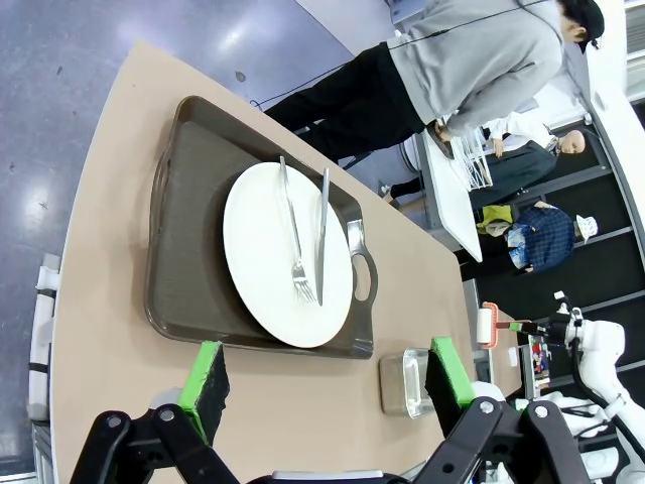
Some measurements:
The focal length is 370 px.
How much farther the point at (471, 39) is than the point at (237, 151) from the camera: 0.469 metres.
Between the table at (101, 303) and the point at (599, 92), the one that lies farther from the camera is the point at (599, 92).
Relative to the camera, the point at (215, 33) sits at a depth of 1.760 metres.
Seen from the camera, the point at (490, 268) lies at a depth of 3.463 metres.
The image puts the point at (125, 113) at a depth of 0.348 metres.
